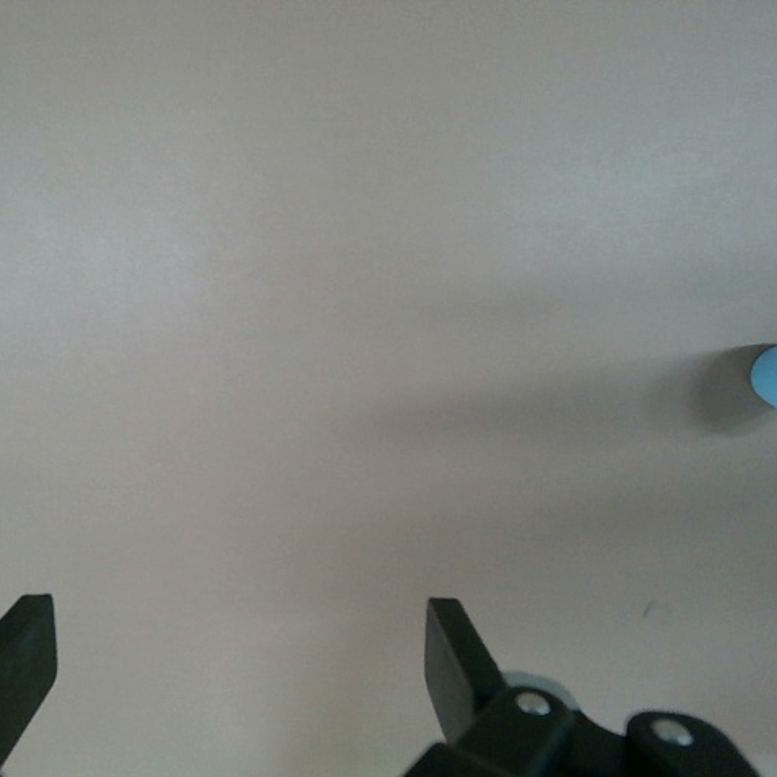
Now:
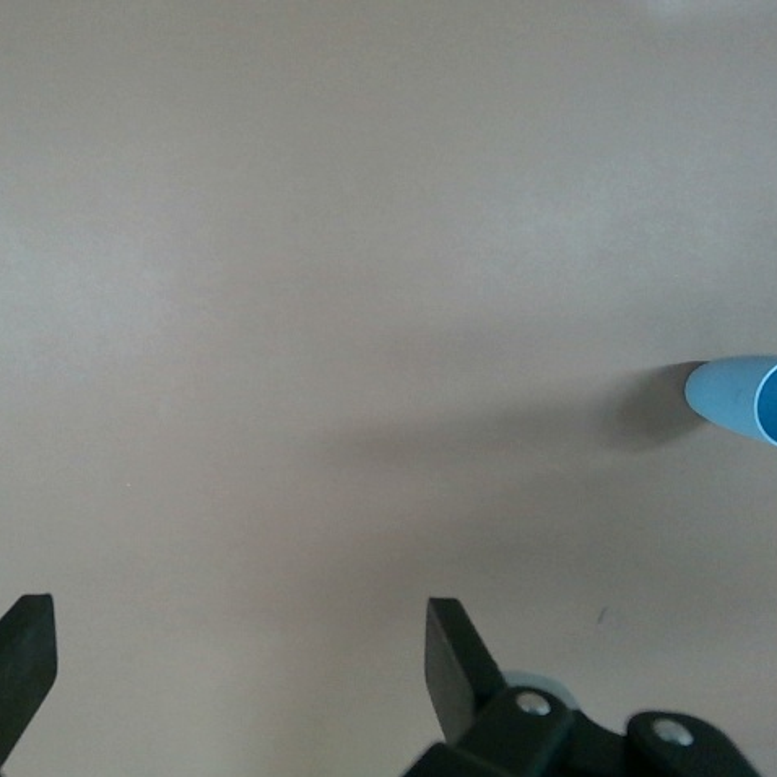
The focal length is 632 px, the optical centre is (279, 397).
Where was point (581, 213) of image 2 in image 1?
[643, 182]
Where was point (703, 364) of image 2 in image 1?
[773, 347]
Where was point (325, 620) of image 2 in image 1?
[358, 603]
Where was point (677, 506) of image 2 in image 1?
[735, 497]
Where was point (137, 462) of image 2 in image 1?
[168, 441]
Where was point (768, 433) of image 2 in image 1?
out of view
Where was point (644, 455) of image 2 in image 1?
[702, 443]
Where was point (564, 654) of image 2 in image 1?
[606, 645]
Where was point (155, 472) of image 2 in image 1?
[186, 452]
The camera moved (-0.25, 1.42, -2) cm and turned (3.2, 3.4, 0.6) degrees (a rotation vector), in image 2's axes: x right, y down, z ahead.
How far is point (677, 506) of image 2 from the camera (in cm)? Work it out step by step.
Same point in image 1: (735, 497)
Lens distortion: small
Without the rotation = (735, 497) rotated by (-3.2, -3.4, -0.6) degrees = (686, 524)
Disparity in y = 524 - 506 = 18 px
Pixels from centre = 524 - 397 = 127 px
Depth = (focal length * move down - pixels from centre * move ahead) / disparity = (632 * 1.42 - 127 * (-2)) / 18 = (897.44 - (-254)) / 18 = 1151.44 / 18 = 64.0 cm
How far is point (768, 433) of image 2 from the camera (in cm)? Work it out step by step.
Same point in image 1: out of view, so can't triangulate
Depth by eye ≈ 52.5 cm
